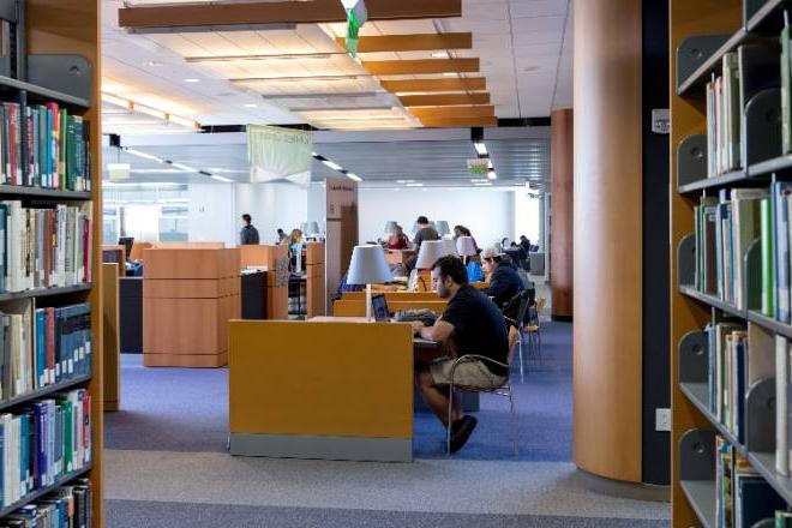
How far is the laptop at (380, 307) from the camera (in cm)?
611.3
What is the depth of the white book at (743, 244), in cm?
225.6
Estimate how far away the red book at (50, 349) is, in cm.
306.6
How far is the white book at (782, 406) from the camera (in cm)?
192.5
